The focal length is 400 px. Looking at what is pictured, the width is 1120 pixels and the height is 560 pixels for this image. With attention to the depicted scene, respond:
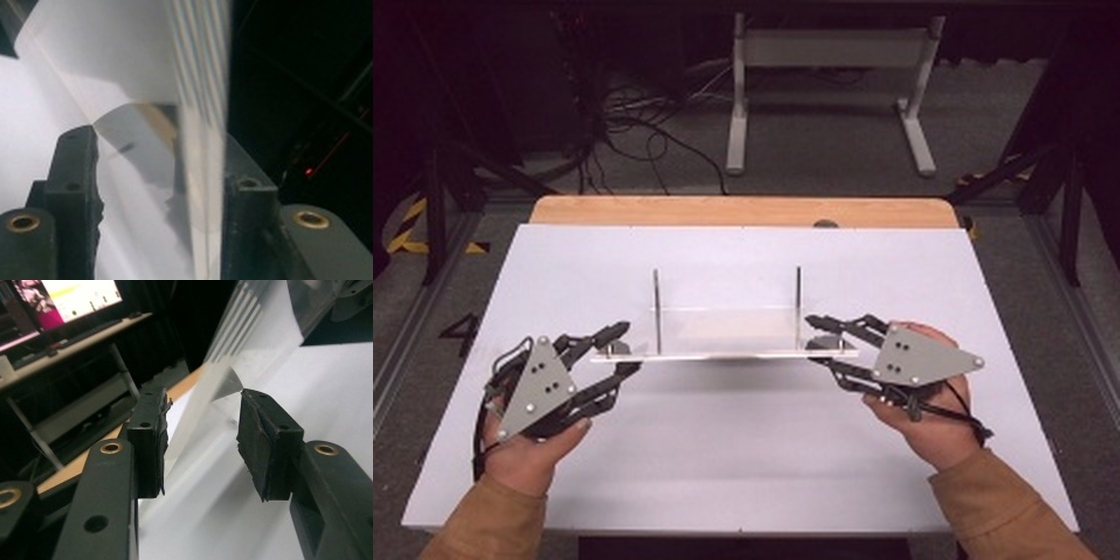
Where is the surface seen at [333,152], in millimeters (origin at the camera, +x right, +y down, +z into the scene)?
(664, 53, 2004)

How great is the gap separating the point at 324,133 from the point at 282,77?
2.601 ft

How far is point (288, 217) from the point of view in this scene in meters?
0.08

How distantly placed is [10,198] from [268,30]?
148.2 centimetres

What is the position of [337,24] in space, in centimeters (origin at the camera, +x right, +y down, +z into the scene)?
(52.1, -41.1, 152.1)

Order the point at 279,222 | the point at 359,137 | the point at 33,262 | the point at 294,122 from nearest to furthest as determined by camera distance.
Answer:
the point at 33,262 → the point at 279,222 → the point at 359,137 → the point at 294,122

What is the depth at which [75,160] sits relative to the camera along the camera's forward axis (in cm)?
8.5

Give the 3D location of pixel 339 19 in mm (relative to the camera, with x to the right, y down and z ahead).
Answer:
(525, -428, 1517)

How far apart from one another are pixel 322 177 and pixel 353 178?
13.8 cm

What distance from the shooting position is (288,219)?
76 millimetres

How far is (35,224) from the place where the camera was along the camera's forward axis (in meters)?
0.07

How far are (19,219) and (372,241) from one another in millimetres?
1870

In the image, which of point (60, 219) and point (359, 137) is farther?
point (359, 137)

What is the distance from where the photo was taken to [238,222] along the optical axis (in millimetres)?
79

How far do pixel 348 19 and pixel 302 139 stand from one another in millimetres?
601

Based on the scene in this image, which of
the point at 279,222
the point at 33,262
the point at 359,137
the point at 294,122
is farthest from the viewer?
the point at 294,122

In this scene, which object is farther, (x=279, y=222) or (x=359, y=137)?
(x=359, y=137)

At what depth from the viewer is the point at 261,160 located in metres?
1.72

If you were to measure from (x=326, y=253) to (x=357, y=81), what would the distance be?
204.9 cm

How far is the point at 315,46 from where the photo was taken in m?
1.56

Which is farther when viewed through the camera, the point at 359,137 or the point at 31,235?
the point at 359,137

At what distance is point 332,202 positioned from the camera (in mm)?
1912

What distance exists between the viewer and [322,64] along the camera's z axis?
154.0 centimetres
